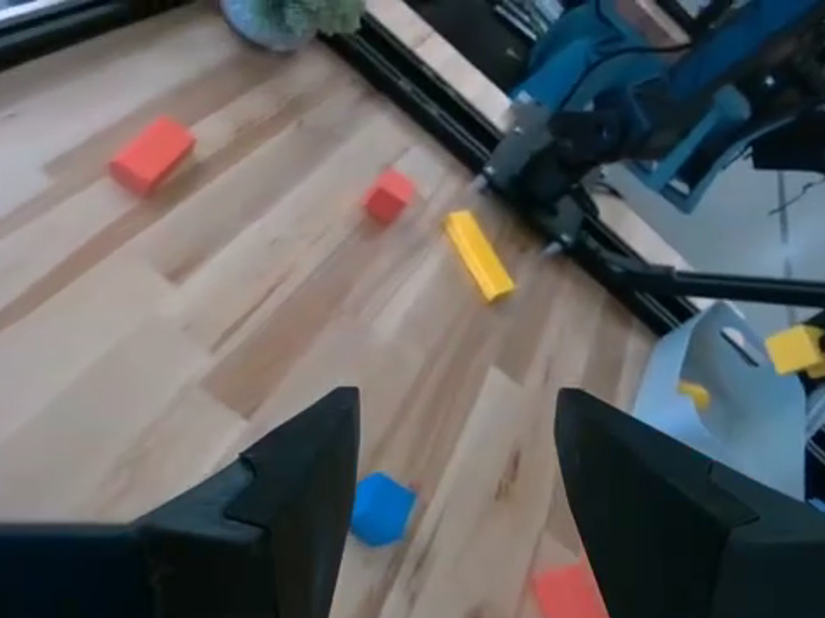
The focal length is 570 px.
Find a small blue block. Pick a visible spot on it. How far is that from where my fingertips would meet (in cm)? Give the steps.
Where the fingertips would meet: at (468, 417), depth: about 11.0 cm
Small blue block: at (383, 497), depth: about 34.0 cm
Ahead = object depth - fingertip depth = 34.0 - 11.0 = 23.0 cm
Right of the fingertips: about -3.0 cm
Down from the fingertips: about 8.9 cm
Straight-line distance = sqrt(ahead^2 + right^2 + down^2) = sqrt(23.0^2 + (-3.0)^2 + 8.9^2) = 24.8 cm
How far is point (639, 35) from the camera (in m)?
1.316
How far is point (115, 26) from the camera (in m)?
0.446
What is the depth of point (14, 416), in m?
0.289
